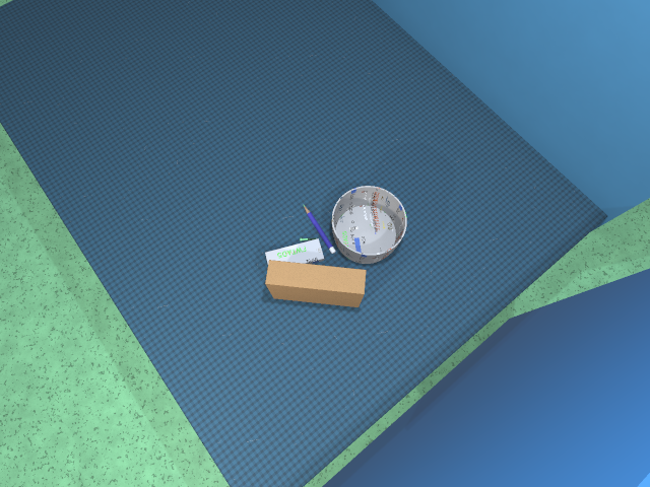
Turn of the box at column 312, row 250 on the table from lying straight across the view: 15 deg
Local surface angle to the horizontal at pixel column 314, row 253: 0 deg
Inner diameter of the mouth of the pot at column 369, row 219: 0.140 meters
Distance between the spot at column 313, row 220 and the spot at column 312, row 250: 0.068 meters
